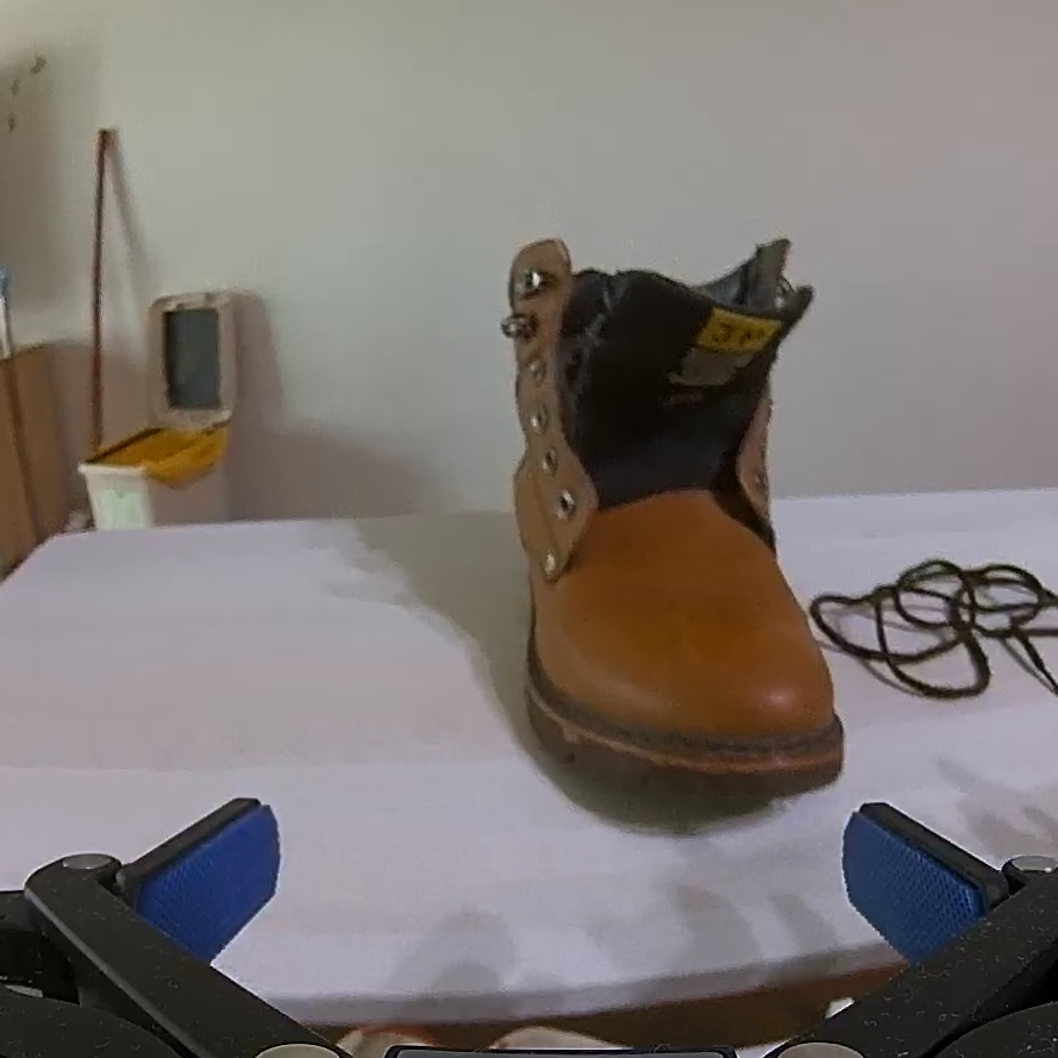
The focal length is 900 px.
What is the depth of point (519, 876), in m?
0.29
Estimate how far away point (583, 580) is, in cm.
36.2
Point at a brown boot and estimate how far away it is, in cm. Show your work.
Location: (671, 642)
Edge pixels: (657, 275), (688, 781)
Apparent size = sqrt((688 - 657)^2 + (781 - 275)^2) = 507 px
True size: about 17.2 cm
Depth = focal length * true size / apparent size = 900 * 17.2 / 507 = 30.5 cm
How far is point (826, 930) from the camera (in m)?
0.26
